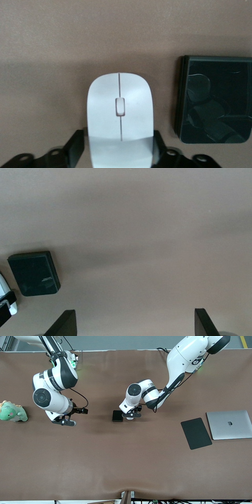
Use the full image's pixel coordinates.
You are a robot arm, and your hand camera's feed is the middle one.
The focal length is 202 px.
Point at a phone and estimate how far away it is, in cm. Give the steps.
Location: (33, 273)
Endpoints: (16, 279), (55, 267)
Size in pixels = sqrt((55 - 16)^2 + (279 - 267)^2) = 41 px
True size ≈ 7.6 cm
Depth = focal length * true size / size in pixels = 202 * 7.6 / 41 = 37.4 cm
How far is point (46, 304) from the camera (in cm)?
40.7
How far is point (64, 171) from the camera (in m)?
0.311
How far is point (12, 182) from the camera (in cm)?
31.7
